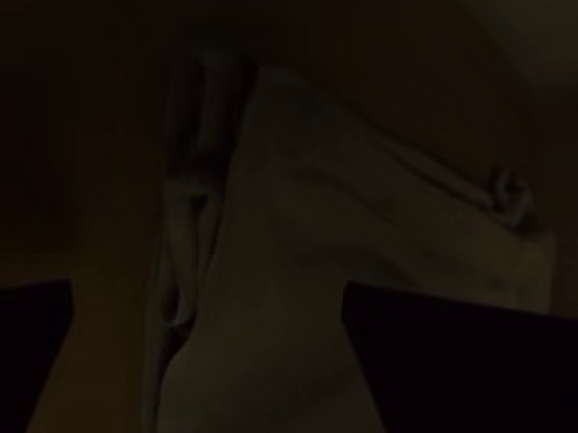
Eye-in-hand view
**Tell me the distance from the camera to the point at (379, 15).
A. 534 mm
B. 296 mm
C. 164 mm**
B.

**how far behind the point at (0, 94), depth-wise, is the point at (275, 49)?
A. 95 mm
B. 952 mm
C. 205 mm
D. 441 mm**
A.

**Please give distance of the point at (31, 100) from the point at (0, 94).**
10 mm.

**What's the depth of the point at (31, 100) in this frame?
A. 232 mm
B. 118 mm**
B.

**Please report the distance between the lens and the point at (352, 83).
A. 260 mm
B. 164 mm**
A.

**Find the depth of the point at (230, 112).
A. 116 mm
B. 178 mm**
B.

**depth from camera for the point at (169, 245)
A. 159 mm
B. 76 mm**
A.

